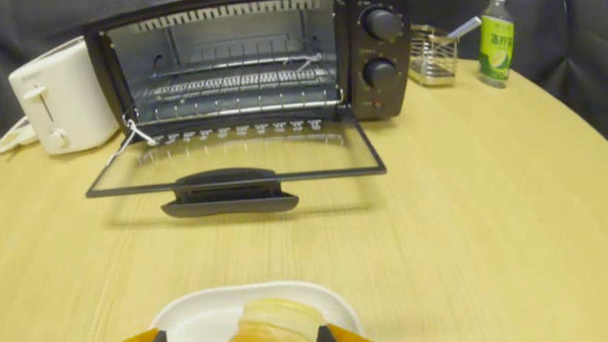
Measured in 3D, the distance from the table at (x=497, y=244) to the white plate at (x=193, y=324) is 24.9 centimetres.
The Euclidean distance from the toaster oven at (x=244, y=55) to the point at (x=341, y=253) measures 41.4 centimetres.
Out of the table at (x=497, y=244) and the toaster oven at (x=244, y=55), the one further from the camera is the toaster oven.
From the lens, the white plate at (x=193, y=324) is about 18.1 centimetres away.
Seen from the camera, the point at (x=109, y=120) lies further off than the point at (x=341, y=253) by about 12.3 centimetres.
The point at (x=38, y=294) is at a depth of 18.5 centimetres.
